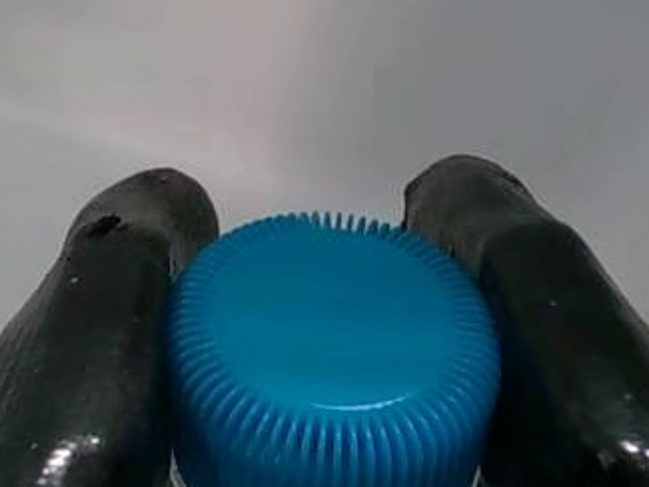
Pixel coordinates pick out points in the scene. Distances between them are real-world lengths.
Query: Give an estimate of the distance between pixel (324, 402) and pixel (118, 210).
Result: 3.0 cm
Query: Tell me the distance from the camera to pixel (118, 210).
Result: 8.0 cm
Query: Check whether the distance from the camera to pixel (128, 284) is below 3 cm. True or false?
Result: false
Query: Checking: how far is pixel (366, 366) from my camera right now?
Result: 6.8 cm
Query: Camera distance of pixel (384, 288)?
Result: 7.5 cm
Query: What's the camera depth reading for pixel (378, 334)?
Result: 7.1 cm
